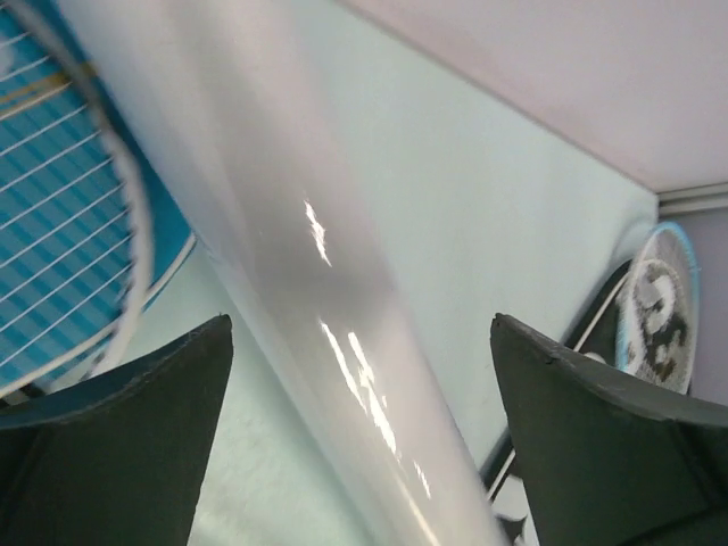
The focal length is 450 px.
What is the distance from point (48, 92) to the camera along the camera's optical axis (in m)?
0.161

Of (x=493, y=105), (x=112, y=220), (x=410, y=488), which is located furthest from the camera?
(x=493, y=105)

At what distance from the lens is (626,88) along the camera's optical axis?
0.322m

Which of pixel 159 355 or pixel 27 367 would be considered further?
pixel 27 367

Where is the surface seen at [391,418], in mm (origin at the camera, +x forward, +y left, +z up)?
(204, -11, -65)

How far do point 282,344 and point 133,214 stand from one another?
0.078 metres

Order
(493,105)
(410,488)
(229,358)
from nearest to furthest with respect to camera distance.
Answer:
(229,358)
(410,488)
(493,105)

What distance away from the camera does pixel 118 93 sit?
15.9cm

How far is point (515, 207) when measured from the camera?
36.4 cm

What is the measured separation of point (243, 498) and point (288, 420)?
43 millimetres

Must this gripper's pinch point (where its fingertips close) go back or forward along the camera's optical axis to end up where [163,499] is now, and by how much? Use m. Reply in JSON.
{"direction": "back", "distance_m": 0.049}

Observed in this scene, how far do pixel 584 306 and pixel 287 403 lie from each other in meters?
0.319

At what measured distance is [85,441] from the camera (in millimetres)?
72

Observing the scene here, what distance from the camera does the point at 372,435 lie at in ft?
0.643

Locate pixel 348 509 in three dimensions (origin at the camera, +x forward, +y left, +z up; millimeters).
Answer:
(258, 11, -135)

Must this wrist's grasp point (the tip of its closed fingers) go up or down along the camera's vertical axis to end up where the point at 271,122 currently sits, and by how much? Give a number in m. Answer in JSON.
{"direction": "up", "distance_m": 0.075}

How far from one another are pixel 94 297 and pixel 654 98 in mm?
387

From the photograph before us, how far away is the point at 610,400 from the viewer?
81 millimetres

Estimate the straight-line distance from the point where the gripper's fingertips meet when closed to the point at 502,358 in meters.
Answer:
0.046

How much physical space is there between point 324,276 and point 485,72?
0.232m

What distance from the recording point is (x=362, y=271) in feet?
0.615

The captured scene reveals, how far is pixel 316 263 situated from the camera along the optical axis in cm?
17.5

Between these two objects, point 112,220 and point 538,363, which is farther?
point 112,220

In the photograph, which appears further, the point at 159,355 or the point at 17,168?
the point at 17,168

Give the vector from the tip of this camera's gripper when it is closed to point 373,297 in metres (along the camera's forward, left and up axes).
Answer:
(0.043, -0.004, 0.009)

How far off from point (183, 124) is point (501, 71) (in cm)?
24.8

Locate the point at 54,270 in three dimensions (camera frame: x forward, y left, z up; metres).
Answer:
(0.161, 0.115, 0.002)
